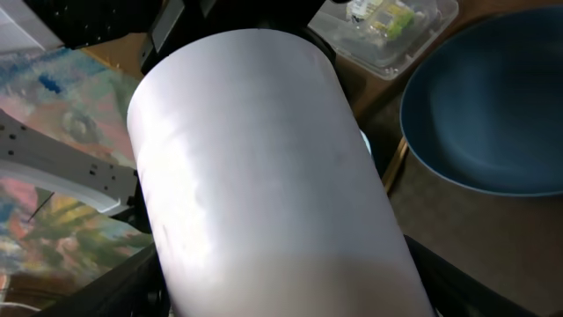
**Determine whether point 56,219 is positioned at a distance of less than 170 cm from the camera. Write 1 for yes and 0 for no.**
1

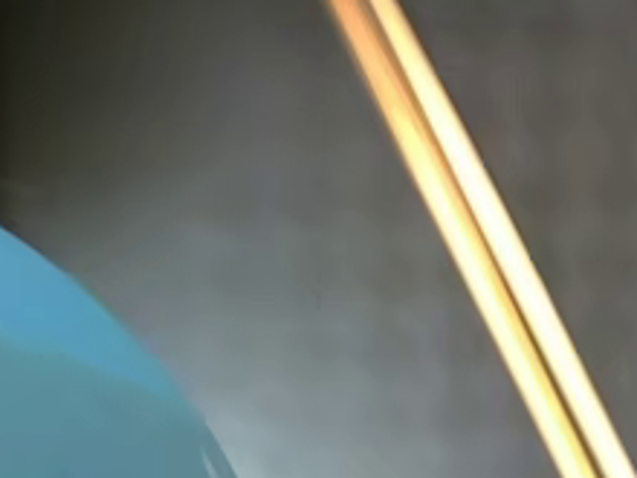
**Determine whether point 227,99 is positioned at a distance of less than 16 cm from the camera. Write 1 for yes and 0 for no.**
0

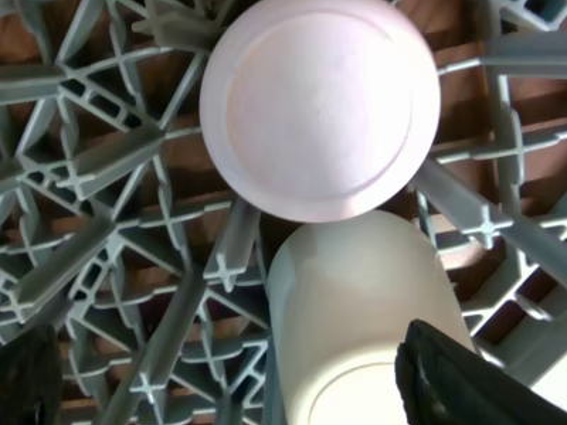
**Determine whether point 3,213 is positioned at a distance of less than 40 cm from the camera. Write 1 for yes and 0 for no.**
1

